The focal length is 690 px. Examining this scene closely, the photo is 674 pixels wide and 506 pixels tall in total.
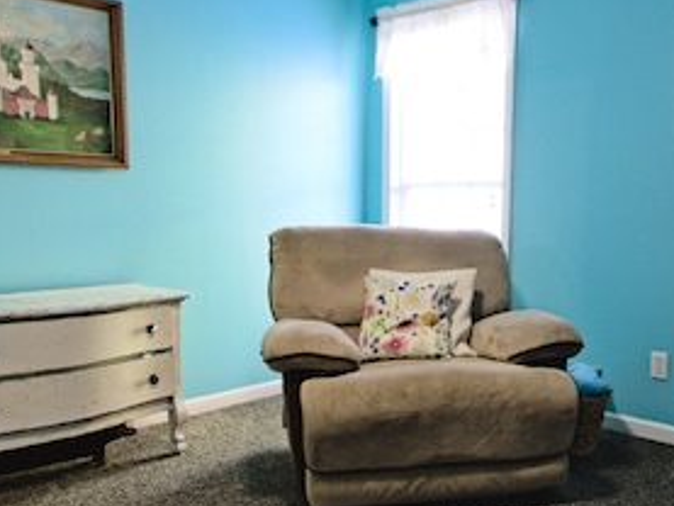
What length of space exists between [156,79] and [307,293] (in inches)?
50.1

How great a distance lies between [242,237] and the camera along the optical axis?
3.64 m

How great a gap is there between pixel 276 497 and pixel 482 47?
2.33m

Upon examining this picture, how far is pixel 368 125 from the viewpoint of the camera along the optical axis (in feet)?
13.6

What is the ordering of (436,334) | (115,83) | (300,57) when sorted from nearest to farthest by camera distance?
(436,334)
(115,83)
(300,57)

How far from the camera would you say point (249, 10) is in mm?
3589

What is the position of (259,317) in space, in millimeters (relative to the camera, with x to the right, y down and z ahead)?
(-389, 342, 3712)

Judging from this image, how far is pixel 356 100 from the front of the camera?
410 cm

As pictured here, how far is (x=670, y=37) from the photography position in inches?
109

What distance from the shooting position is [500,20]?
3.36m

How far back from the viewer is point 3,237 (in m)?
2.90

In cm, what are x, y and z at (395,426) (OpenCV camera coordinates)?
(19, 54, 212)

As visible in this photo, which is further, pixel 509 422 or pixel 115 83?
pixel 115 83

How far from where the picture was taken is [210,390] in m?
3.53

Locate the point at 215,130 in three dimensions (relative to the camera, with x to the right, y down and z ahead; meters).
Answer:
(-0.58, -0.60, 3.50)

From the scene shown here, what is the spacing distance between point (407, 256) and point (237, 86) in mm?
1322

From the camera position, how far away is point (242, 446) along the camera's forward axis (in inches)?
118

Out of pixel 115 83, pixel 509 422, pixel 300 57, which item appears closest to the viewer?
pixel 509 422

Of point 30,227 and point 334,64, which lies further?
point 334,64

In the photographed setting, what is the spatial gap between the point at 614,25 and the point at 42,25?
7.87 feet

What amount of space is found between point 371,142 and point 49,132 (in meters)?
1.80

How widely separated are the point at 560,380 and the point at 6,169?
227 centimetres

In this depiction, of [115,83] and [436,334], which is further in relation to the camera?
[115,83]
